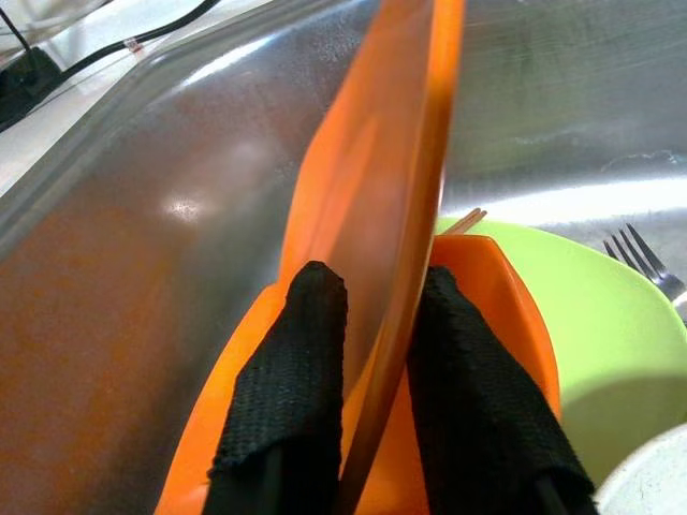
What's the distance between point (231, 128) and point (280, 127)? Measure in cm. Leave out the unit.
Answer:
3.1
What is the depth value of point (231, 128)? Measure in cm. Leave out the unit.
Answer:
26.4
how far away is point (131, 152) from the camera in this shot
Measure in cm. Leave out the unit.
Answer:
23.9
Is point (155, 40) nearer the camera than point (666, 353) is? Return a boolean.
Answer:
false
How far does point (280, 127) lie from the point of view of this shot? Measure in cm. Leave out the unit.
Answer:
27.1
